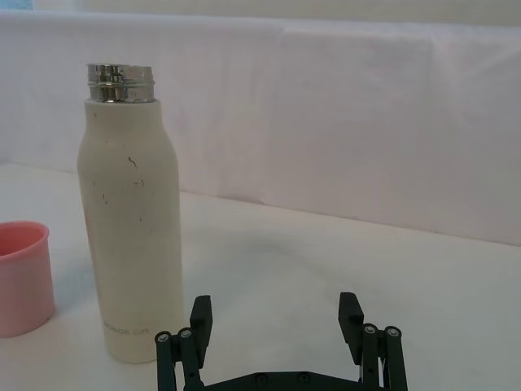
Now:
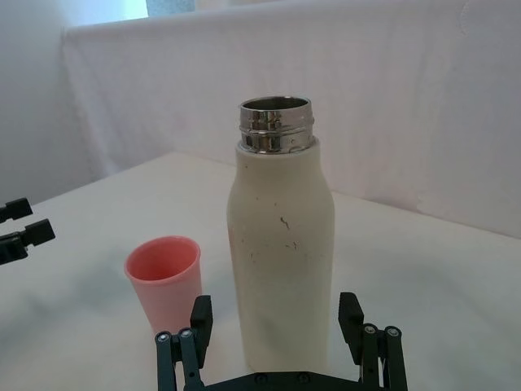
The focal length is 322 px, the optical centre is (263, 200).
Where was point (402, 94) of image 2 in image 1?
[240, 103]
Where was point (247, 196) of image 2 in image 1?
[96, 142]
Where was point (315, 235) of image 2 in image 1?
[160, 175]
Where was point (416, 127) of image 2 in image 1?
[253, 130]
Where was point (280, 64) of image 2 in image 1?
hidden
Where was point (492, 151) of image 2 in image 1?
[307, 148]
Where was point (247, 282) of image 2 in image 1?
[100, 228]
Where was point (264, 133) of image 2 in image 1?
[110, 84]
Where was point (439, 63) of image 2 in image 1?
[264, 79]
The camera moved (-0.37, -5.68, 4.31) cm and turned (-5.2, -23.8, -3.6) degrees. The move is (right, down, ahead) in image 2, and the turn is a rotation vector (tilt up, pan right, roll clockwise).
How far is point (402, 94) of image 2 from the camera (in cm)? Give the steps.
Same point in image 1: (240, 103)
Lens distortion: small
Without the rotation = (240, 103) rotated by (5.2, 23.8, 3.6) degrees = (388, 65)
Shift in y = 65 - 94 = -29 px
Pixels from centre = 65 - 200 = -135 px
Depth = (focal length · move down - pixels from centre · move ahead) / shift = (322 · (-5.68) - (-135) · 4.31) / (-29) = (-1828.96 - (-581.85)) / (-29) = -1247.11 / (-29) = 43.0 cm
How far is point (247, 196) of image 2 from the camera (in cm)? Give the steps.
Same point in image 1: (96, 142)
Lens distortion: small
Without the rotation = (96, 142) rotated by (5.2, 23.8, 3.6) degrees = (245, 114)
Shift in y = 114 - 196 = -82 px
Pixels from centre = 114 - 200 = -86 px
Depth = (focal length · move down - pixels from centre · move ahead) / shift = (322 · (-5.68) - (-86) · 4.31) / (-82) = (-1828.96 - (-370.66)) / (-82) = -1458.3 / (-82) = 17.8 cm
